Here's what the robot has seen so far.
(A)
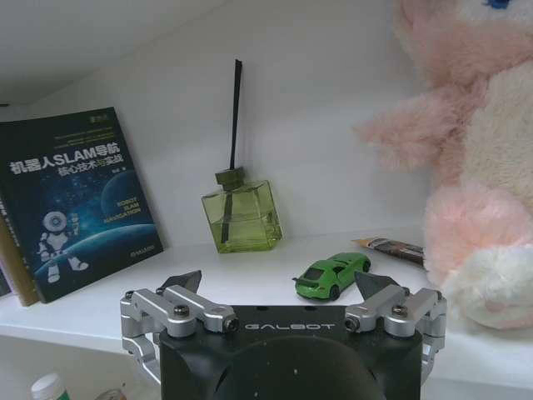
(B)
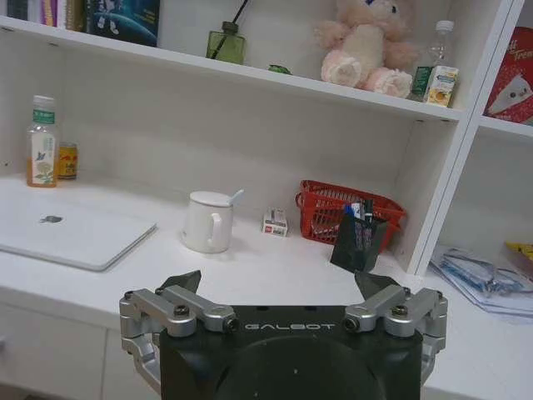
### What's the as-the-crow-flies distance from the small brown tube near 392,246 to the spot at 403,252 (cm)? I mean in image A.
1.7

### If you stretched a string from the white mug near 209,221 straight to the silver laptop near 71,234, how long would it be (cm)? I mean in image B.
22.1

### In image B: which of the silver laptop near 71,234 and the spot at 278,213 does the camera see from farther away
spot at 278,213

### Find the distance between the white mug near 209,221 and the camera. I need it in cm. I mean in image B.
56.2

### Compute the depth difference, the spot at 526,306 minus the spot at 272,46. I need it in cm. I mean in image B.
-18.6

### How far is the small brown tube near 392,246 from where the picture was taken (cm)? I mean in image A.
31.8

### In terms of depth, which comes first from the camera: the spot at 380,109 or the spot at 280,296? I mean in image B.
spot at 280,296

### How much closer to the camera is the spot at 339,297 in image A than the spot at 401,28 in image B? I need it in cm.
43.1

